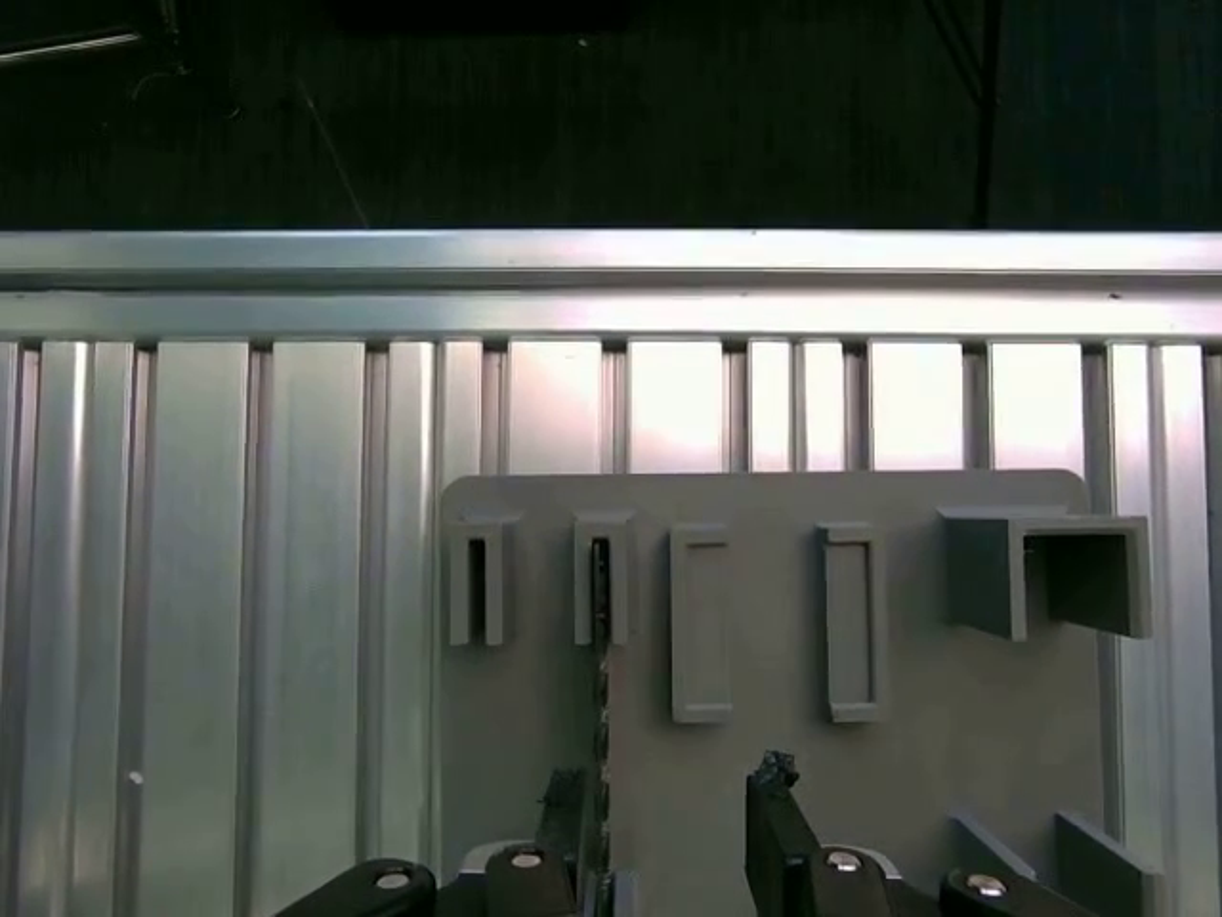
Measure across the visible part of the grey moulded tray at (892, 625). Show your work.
True size ≈ 20.9 cm
Edges: (440, 694), (1098, 694)
Size in pixels = 1098 - 440 = 658 px
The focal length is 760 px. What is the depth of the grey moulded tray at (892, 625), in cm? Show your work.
Distance = focal length * true size / size in pixels = 760 * 20.9 / 658 = 24.1 cm
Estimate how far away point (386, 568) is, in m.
0.25
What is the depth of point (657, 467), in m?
0.25
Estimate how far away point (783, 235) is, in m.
0.25
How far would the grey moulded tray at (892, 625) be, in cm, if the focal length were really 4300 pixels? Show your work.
Distance = focal length * true size / size in pixels = 4300 * 20.9 / 658 = 136.6 cm
